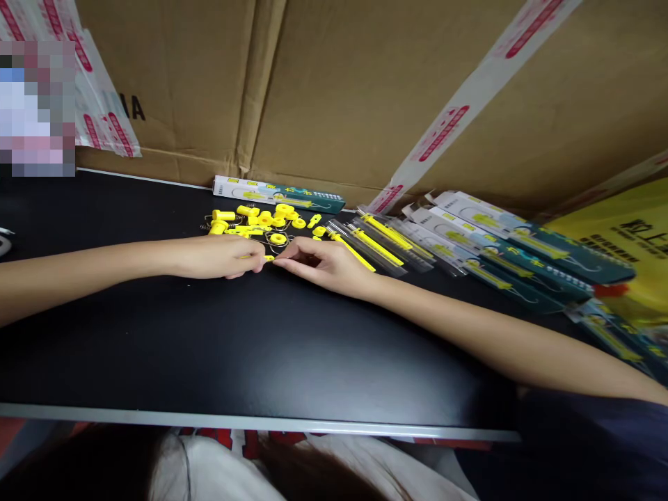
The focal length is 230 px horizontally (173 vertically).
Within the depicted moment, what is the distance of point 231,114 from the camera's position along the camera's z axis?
27.4 cm

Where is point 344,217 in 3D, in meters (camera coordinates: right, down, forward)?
(0.014, -0.077, 0.444)

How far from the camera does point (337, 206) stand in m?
0.423

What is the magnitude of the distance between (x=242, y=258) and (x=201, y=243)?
4.9cm

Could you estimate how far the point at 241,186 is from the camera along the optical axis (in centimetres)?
34.3

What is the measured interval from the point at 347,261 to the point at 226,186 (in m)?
0.243

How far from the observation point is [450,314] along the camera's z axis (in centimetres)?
27.9

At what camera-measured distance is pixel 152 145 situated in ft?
0.875

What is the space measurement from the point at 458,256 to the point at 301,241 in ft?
0.934

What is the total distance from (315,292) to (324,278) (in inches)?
1.11

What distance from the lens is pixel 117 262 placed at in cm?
11.9

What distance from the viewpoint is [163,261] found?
0.473 feet

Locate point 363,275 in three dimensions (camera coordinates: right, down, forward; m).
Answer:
(0.027, 0.036, 0.271)

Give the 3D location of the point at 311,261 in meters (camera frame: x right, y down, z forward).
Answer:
(-0.029, 0.018, 0.302)

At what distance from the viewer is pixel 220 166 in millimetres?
328

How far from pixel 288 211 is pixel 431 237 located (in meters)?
0.234

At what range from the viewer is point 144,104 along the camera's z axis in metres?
0.227
